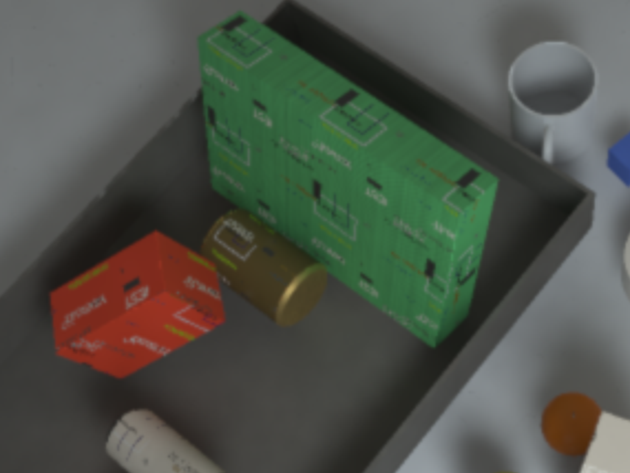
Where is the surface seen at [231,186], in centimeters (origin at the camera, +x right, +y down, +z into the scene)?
(-8.4, -5.0, 110.2)

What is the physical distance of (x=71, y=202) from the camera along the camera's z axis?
46.62 inches

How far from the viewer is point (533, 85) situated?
1.102 m

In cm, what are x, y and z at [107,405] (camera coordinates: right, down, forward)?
(-20.6, 17.0, 107.1)

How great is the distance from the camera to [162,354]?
1037mm

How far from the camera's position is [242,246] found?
103.2 cm

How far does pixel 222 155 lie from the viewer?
1.076m

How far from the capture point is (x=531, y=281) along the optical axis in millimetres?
980

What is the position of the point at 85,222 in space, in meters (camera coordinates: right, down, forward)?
(-0.227, -0.013, 1.091)

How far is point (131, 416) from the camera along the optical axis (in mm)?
964

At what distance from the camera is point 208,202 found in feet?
3.762

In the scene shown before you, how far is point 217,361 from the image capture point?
3.500 feet
